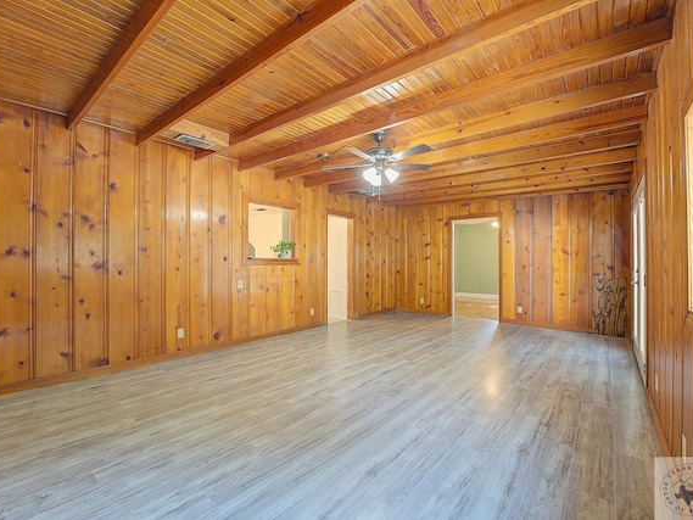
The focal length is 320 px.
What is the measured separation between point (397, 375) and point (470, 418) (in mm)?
1032

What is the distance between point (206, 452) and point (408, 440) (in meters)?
1.36

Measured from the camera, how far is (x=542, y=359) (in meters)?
4.23

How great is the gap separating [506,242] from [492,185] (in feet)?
5.05

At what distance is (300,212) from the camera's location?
19.0 ft

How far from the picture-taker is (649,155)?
9.30ft

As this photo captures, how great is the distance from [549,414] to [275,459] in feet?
7.18

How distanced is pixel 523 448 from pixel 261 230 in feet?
22.7

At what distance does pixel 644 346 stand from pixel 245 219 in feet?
17.0

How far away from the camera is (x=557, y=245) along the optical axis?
627cm

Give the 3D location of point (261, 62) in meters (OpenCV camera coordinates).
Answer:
(-0.59, -1.36, 2.20)

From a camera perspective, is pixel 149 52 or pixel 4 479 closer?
pixel 4 479

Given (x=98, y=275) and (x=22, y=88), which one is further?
(x=98, y=275)

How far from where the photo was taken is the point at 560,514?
1626 millimetres

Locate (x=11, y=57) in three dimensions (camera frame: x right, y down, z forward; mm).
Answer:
(-2485, -1497, 2301)

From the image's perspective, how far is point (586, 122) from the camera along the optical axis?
133 inches

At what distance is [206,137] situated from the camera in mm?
3617

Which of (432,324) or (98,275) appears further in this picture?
(432,324)

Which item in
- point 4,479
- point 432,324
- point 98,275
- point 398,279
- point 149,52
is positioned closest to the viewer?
point 4,479

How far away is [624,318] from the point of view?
5.62 m

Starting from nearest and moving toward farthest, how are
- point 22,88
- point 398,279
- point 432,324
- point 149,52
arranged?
1. point 149,52
2. point 22,88
3. point 432,324
4. point 398,279

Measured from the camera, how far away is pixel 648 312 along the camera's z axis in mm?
3026

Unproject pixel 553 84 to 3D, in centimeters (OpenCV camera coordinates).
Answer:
(173, -147, 279)
